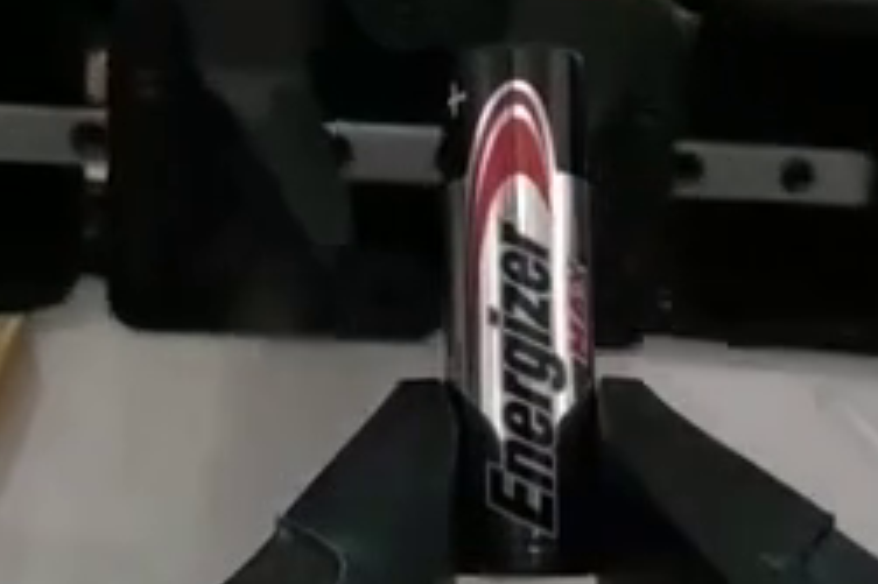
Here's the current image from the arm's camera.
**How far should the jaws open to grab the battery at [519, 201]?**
About 1.3 centimeters.

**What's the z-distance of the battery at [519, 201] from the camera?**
Maybe 10.9 centimeters.

